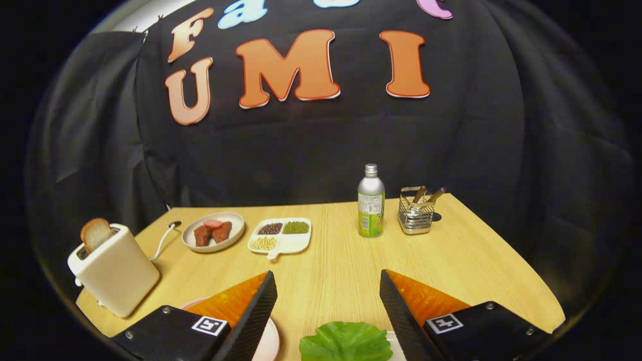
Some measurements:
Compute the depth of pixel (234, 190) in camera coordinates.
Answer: 85.9cm
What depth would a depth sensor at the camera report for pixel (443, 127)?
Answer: 61.8cm
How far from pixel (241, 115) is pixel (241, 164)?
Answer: 22.1cm
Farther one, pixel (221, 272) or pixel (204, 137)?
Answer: pixel (204, 137)
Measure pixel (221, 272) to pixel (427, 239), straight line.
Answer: 47.0cm
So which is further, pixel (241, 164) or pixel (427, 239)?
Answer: pixel (241, 164)
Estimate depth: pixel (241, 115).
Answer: 71.8cm
